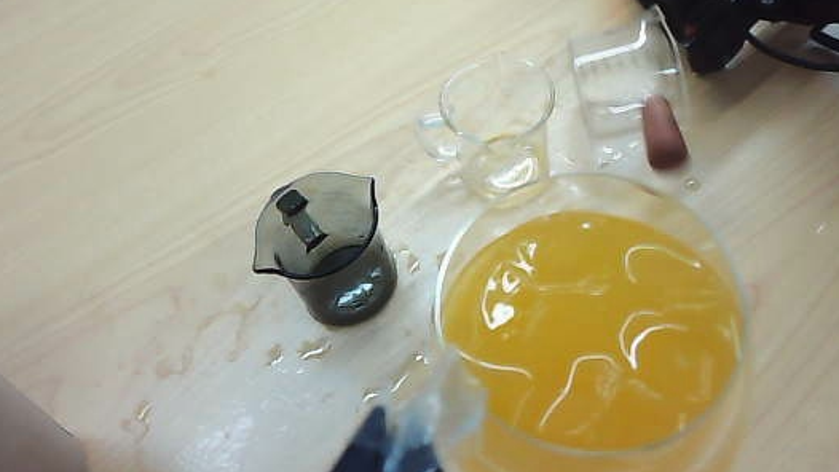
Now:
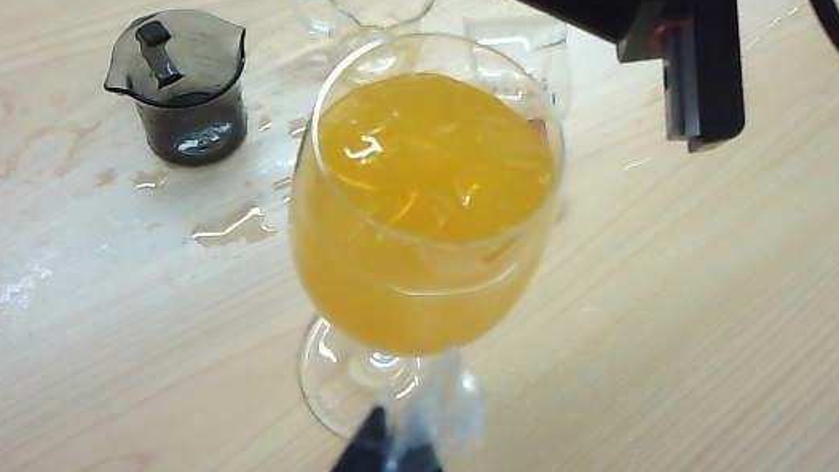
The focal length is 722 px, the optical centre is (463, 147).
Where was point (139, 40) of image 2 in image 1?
[280, 212]
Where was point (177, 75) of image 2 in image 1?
[322, 235]
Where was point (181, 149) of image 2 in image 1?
[340, 305]
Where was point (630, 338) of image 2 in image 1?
out of view
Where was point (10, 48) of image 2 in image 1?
[172, 243]
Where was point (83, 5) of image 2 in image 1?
[229, 185]
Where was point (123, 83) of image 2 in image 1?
[271, 261]
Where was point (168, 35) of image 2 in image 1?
[305, 201]
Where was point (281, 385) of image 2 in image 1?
out of view
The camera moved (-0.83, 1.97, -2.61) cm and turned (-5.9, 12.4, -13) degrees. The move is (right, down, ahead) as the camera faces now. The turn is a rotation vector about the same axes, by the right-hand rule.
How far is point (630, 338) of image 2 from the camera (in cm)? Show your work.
In image 1: out of view, so can't triangulate
Depth by eye ≈ 37.5 cm
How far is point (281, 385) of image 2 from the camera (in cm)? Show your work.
In image 1: out of view, so can't triangulate
Depth by eye ≈ 33.3 cm
